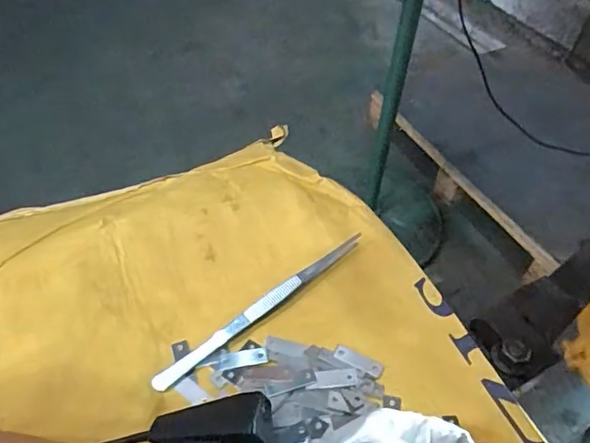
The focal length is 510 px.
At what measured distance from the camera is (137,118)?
5.916ft

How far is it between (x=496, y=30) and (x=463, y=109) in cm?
45.9

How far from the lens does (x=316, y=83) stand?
1.703m

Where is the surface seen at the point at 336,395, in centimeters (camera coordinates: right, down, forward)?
(2.8, 11.8, 34.8)

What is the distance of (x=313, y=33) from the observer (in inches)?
72.52

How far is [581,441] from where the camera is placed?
34.7cm

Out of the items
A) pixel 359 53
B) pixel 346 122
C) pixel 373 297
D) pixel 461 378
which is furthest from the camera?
pixel 359 53

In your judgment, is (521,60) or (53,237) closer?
(53,237)

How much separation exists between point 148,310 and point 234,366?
0.080 meters

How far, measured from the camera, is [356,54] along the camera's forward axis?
175.2 cm

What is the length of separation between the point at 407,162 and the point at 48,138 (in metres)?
1.284

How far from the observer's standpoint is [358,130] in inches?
61.89

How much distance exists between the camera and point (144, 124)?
1.807 meters

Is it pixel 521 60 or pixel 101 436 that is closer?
pixel 101 436

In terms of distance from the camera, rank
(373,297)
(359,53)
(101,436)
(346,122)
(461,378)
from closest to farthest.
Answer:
(101,436)
(461,378)
(373,297)
(346,122)
(359,53)

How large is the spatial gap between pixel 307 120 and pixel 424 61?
0.467 m

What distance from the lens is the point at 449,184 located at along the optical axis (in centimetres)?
135.1

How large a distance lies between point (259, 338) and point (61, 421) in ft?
0.468

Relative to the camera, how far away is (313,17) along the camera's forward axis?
1883mm

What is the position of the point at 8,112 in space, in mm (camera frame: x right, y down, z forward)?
(-1082, -410, 1879)

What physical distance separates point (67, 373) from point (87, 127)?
1.659m

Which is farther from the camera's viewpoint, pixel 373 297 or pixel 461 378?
pixel 373 297

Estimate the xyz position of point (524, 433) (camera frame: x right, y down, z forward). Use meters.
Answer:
(0.145, 0.134, 0.331)
